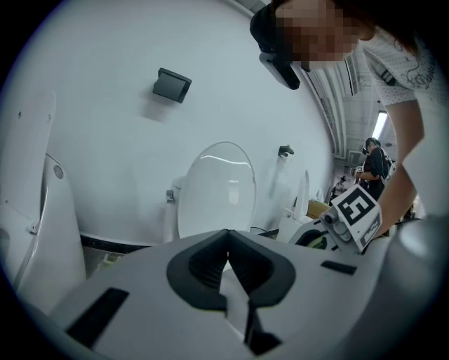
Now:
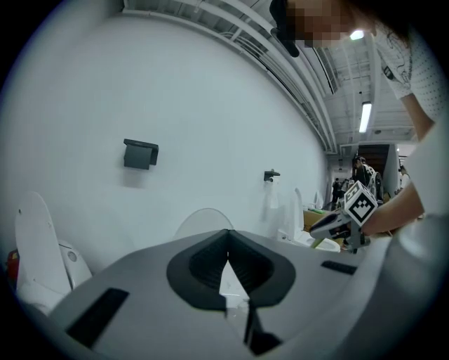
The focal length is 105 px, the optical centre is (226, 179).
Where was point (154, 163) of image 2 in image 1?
[181, 101]
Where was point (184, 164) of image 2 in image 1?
[210, 111]
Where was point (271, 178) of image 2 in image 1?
[286, 153]
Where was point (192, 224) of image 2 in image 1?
[217, 154]
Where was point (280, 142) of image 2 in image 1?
[297, 125]
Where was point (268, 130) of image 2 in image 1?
[288, 109]
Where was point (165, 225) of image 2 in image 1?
[176, 169]
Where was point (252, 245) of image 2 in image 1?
on the gripper
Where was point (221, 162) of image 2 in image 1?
[243, 121]
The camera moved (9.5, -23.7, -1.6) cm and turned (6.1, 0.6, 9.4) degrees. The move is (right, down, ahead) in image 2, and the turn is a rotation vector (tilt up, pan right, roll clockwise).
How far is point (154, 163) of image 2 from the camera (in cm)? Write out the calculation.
Match in image 1: (181, 101)
Lens distortion: too large to triangulate
Depth by eye ≈ 53.7 cm
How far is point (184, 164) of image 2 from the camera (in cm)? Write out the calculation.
Match in image 1: (210, 111)
Lens distortion: too large to triangulate
Depth by eye ≈ 63.7 cm
